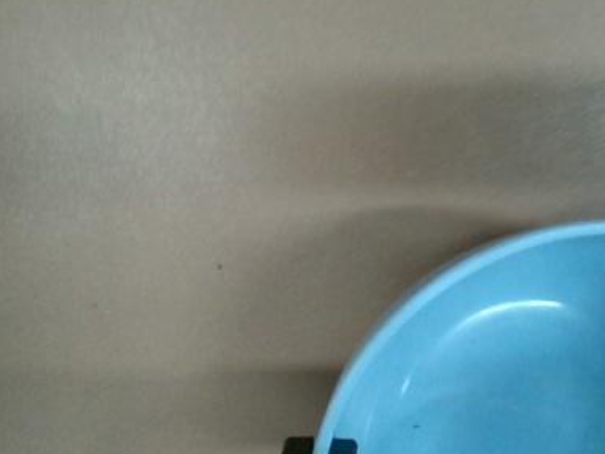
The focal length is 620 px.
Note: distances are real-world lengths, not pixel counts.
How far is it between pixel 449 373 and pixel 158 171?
0.338 ft

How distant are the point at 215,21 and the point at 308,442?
0.12m

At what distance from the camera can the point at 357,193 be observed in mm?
178

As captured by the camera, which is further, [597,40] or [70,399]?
[70,399]

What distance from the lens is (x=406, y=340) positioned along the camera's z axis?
173 mm

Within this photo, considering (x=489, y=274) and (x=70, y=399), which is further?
(x=70, y=399)

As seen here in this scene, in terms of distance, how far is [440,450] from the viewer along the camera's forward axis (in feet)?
0.59

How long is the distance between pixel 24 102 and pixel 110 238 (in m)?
0.04

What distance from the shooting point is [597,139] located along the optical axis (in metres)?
0.17

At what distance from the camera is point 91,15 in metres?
0.18

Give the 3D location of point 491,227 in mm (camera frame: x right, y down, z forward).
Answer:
(55, 0, 176)

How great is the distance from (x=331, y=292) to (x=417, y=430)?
49mm

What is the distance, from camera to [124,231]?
18.4cm

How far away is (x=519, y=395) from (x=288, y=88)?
11.2cm

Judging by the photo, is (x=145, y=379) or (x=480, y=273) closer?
(x=480, y=273)

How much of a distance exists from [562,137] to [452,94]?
0.111 feet

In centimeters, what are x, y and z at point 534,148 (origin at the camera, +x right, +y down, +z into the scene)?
(6.6, -2.2, 17.3)

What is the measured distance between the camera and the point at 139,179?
182 millimetres

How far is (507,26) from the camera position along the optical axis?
16.9 centimetres

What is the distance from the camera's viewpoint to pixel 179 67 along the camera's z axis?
17.7 centimetres

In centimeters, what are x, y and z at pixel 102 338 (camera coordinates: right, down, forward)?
(-6.0, 3.4, 18.9)
